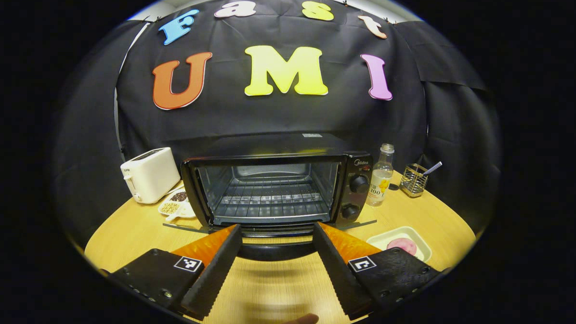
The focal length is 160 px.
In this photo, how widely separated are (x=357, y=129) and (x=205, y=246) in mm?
681

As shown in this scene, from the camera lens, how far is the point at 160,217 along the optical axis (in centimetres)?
28.7

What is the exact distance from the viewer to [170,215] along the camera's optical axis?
0.286 metres

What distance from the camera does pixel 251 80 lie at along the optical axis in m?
0.501

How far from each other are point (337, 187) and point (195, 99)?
0.595 metres

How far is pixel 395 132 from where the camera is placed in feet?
2.033

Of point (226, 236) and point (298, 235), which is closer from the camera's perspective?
point (226, 236)

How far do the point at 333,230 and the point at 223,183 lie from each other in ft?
0.986

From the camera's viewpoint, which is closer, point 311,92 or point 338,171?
point 338,171

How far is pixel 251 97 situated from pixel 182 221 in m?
0.517

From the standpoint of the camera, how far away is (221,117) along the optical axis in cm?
51.9

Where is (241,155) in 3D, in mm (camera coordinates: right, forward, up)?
(-71, 224, 12)

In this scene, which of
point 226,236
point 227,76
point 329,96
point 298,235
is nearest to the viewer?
point 226,236

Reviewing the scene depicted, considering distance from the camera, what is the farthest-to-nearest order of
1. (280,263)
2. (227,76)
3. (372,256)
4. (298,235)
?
(227,76)
(298,235)
(280,263)
(372,256)

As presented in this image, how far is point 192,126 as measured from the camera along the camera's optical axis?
50.4 cm

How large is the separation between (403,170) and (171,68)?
4.316 ft

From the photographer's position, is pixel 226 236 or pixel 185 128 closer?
pixel 226 236

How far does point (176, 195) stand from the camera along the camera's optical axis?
382 millimetres

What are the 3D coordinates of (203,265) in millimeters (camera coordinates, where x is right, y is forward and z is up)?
(-50, 63, -72)

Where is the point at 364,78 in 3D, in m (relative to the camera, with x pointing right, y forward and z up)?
(0.357, 0.542, 0.429)

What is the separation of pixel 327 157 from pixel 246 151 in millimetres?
132

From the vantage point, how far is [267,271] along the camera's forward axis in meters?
0.196

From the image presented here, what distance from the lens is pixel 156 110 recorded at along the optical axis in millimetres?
443
